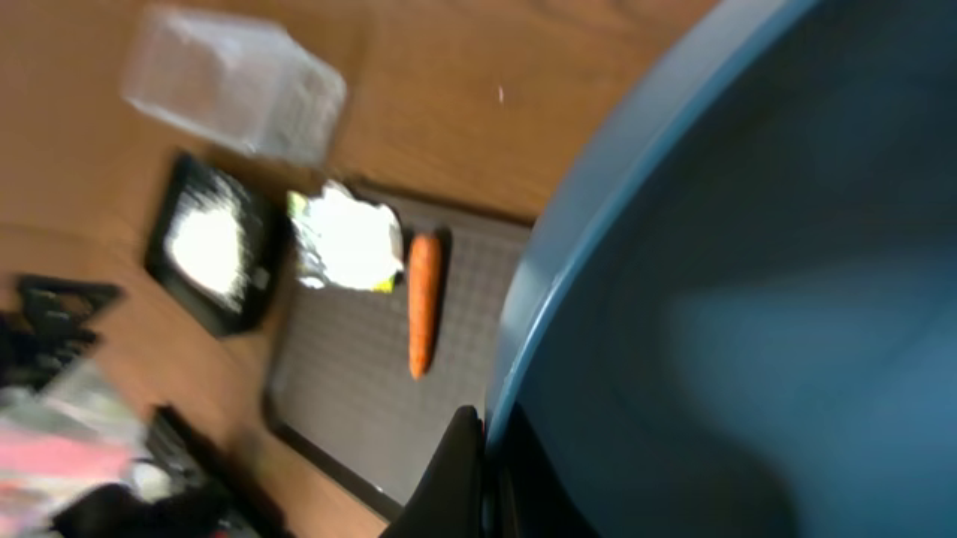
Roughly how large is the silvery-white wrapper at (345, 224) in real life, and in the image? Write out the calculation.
Real span ~ 10.5 cm
Edge pixels: (345, 187), (345, 286)
Span in the image = 286 - 187 = 99 px
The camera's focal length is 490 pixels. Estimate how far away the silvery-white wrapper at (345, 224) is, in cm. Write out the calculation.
Distance from the camera = focal length * real span / span in the image = 490 * 10.5 / 99 = 52.0 cm
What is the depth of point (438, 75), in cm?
50.4
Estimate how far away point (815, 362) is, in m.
0.145
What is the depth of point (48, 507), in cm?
101.0
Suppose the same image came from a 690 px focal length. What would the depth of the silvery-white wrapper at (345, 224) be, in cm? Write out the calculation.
Distance from the camera = focal length * real span / span in the image = 690 * 10.5 / 99 = 73.2 cm
